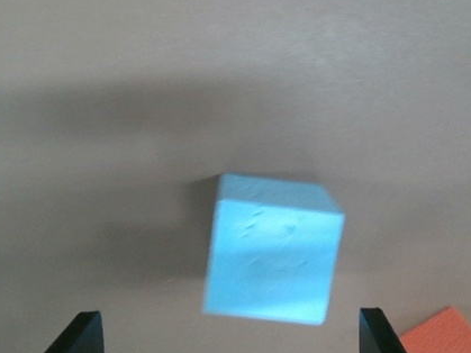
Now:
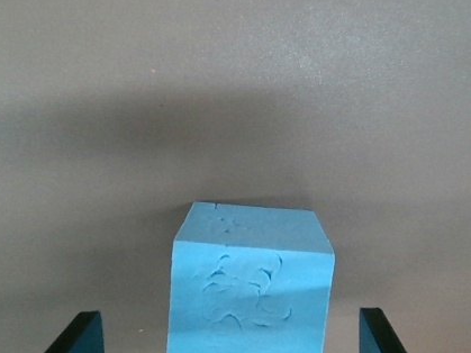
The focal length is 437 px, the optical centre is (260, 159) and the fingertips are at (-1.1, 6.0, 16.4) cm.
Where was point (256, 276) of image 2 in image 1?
[281, 230]
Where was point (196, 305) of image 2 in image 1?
[233, 251]
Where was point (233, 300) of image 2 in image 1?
[262, 249]
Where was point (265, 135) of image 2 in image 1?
[283, 121]
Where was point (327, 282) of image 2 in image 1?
[335, 238]
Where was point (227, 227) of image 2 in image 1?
[256, 193]
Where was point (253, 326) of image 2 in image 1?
[276, 270]
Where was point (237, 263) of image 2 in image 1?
[267, 219]
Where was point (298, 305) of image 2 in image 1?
[312, 254]
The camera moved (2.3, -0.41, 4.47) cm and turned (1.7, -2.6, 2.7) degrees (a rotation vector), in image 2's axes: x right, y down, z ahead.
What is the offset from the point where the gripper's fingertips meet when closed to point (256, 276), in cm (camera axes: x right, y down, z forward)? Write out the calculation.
Match in image 1: (281, 230)
Lens distortion: small
Without the rotation = (281, 230) rotated by (-1.7, 2.6, -2.7) degrees = (305, 242)
Shift in x = 305 - 256 = 49 px
Pixels from centre = 305 - 260 = 45 px
Depth = (focal length * move right - pixels from centre * move ahead) / shift = (437 * 2.3 - 45 * 4.47) / 49 = (1005.1 - 201.15) / 49 = 803.95 / 49 = 16.4 cm
Right of the camera = (x - centre x) * depth / focal length = (256 - 260) * 16.4 / 437 = -0.2 cm
Down from the camera = (y - centre y) * depth / focal length = (276 - 159) * 16.4 / 437 = 4.4 cm
From the fingertips = (right, down, depth) - fingertips = (-0.2, 4.4, 16.4) - (-1.1, 6.0, 16.4) = (0.9, -1.6, 0.0) cm
Would closing now pinch that exact spot? maybe
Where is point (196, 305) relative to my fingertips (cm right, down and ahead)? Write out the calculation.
Match in image 1: (233, 251)
Lens distortion: small
Without the rotation = (233, 251) rotated by (-1.7, 2.6, -2.7) degrees = (257, 265)
Shift in x = 257 - 196 = 61 px
Pixels from centre = 257 - 260 = -3 px
Depth = (focal length * move right - pixels from centre * move ahead) / shift = (437 * 2.3 - (-3) * 4.47) / 61 = (1005.1 - (-13.41)) / 61 = 1018.51 / 61 = 16.7 cm
Right of the camera = (x - centre x) * depth / focal length = (196 - 260) * 16.7 / 437 = -2.4 cm
Down from the camera = (y - centre y) * depth / focal length = (305 - 159) * 16.7 / 437 = 5.6 cm
From the fingertips = (right, down, depth) - fingertips = (-2.4, 5.6, 16.7) - (-1.1, 6.0, 16.4) = (-1.3, -0.4, 0.3) cm
Would closing now pinch that exact spot? yes
